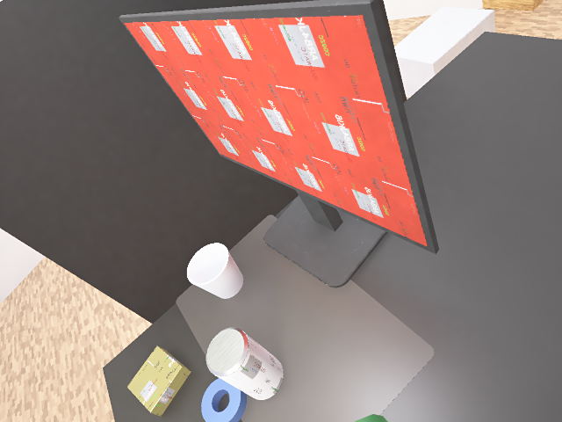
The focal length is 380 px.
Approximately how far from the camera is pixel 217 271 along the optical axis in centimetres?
75.0

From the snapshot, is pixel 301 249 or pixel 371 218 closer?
pixel 371 218

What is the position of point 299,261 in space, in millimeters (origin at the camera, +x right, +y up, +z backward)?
(35, -93, -689)

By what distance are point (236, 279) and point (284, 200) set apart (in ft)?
1.904

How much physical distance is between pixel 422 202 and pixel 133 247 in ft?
2.812

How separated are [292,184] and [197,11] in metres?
0.296

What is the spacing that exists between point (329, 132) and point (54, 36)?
0.647m

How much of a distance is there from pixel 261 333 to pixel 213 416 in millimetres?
142

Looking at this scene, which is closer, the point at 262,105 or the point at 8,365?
the point at 262,105

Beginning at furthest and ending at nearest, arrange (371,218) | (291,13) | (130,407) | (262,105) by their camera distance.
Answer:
(130,407) → (371,218) → (262,105) → (291,13)

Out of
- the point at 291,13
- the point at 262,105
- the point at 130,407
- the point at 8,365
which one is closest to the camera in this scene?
the point at 291,13

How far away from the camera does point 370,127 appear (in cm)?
35.4

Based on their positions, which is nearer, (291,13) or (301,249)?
(291,13)

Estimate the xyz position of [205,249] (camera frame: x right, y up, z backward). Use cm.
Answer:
(-14.6, -7.3, -72.0)

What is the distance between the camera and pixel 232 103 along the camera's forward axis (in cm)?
54.3

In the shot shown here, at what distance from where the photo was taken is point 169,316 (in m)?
0.757

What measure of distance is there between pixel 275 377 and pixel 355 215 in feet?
0.867

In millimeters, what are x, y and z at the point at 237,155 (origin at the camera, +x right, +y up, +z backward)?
(-84, 107, -721)

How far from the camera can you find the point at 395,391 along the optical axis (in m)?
0.498

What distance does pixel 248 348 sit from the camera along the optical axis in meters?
0.499

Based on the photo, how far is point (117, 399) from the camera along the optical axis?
2.245 feet

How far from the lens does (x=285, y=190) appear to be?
1.236 meters

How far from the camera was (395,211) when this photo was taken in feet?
1.466
